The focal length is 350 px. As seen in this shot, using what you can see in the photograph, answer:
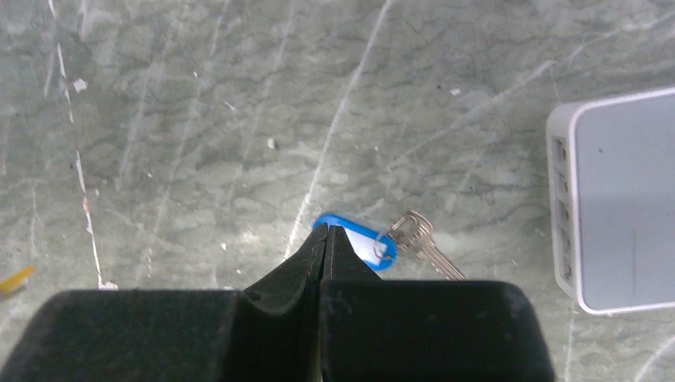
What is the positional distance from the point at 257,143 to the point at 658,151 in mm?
189

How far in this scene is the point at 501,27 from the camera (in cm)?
16.4

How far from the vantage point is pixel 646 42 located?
16.0cm

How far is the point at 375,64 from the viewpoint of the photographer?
0.568 ft

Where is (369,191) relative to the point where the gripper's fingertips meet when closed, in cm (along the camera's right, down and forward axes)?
(2.0, -1.8, 3.9)

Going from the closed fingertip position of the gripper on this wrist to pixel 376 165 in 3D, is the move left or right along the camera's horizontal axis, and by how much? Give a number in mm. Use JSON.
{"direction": "right", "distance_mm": 23}

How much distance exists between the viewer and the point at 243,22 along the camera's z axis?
17.4cm

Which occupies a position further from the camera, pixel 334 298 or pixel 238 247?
pixel 238 247

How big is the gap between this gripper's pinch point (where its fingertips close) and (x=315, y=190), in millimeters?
46

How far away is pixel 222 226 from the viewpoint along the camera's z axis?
20.1cm

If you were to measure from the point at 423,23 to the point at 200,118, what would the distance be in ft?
0.41

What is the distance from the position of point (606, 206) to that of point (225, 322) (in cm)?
18.1

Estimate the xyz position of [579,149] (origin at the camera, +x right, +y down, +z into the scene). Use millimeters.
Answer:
(105, -18, 152)

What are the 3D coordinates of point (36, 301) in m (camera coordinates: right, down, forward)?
(-0.202, 0.074, 0.225)

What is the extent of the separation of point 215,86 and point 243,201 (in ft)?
0.21

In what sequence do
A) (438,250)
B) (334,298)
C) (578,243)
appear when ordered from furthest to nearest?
(438,250)
(578,243)
(334,298)

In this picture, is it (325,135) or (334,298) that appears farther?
(325,135)

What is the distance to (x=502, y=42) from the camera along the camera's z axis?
0.17 m

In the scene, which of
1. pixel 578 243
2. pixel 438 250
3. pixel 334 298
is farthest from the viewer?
pixel 438 250

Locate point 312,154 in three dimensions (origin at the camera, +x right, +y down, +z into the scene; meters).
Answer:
(-0.017, -0.019, 0.186)

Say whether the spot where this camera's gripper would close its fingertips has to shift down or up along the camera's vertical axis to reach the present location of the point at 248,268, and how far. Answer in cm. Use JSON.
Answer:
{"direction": "down", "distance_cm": 2.8}

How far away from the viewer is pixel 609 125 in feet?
0.49

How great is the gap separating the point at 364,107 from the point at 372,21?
0.134ft

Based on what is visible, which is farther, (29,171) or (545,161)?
(29,171)

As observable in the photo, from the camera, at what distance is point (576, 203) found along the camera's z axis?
0.516 ft

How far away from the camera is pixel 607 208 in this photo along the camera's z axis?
0.16 metres

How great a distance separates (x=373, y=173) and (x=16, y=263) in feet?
0.77
